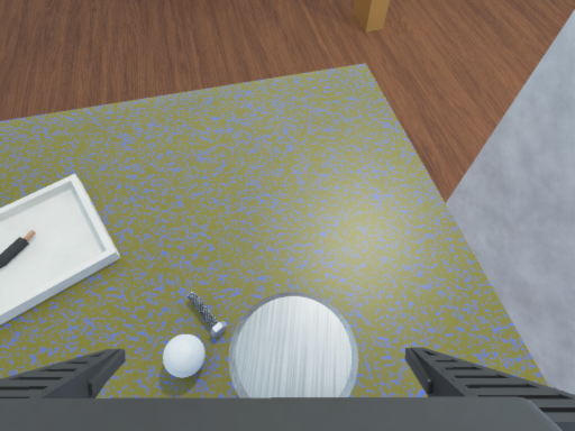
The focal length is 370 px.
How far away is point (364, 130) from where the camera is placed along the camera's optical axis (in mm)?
431

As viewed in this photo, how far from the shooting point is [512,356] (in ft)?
0.98

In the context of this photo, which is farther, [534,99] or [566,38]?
[534,99]

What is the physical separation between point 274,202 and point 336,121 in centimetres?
13.7

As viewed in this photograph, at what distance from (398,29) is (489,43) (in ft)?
1.39

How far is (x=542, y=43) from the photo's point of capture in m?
1.72

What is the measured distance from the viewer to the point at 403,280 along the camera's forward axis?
33.3 centimetres

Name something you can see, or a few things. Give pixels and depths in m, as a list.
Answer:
- bolt (208, 315): 0.306 m
- can (293, 349): 0.184 m
- plug (15, 248): 0.335 m
- ball (183, 356): 0.269 m
- tray (53, 247): 0.346 m

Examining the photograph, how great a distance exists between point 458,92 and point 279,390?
1.66 m

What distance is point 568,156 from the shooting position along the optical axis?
577 mm

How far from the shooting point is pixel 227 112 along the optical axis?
446 mm

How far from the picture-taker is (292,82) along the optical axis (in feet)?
1.56

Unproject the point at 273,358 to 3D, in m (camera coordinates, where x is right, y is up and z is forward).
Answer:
(-0.007, -0.071, 0.182)

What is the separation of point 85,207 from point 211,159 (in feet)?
0.44

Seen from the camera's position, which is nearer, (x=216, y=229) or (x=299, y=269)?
(x=299, y=269)

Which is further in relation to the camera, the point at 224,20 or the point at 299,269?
the point at 224,20

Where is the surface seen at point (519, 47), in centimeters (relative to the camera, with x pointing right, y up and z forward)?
(107.9, 78.1, 170.5)

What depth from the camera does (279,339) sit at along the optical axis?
186 millimetres
